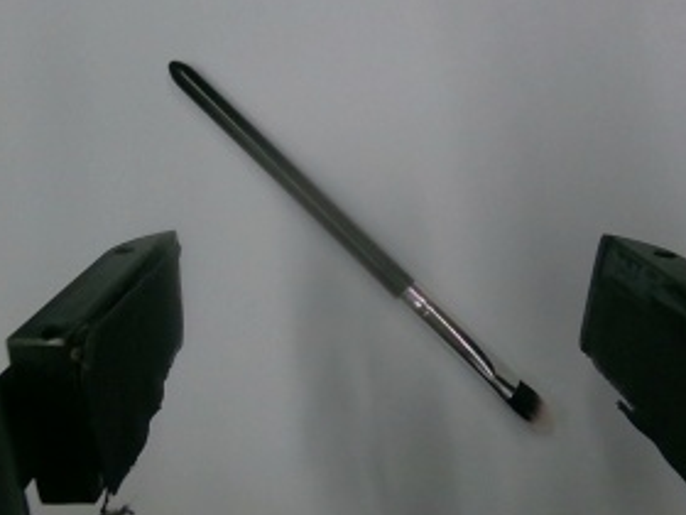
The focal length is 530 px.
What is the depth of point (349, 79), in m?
0.17
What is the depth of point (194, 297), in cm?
16.2
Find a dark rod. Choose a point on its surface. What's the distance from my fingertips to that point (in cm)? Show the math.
Where the fingertips would meet: pixel (372, 271), depth ≈ 11.2 cm
Dark rod: pixel (515, 393), depth ≈ 14.8 cm
Forward = object depth - fingertip depth = 14.8 - 11.2 = 3.6 cm
Right of the fingertips ≈ 4.3 cm
Down from the fingertips ≈ 3.6 cm
Straight-line distance = sqrt(forward^2 + right^2 + down^2) = sqrt(3.6^2 + 4.3^2 + 3.6^2) = 6.7 cm
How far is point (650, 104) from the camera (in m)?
0.16
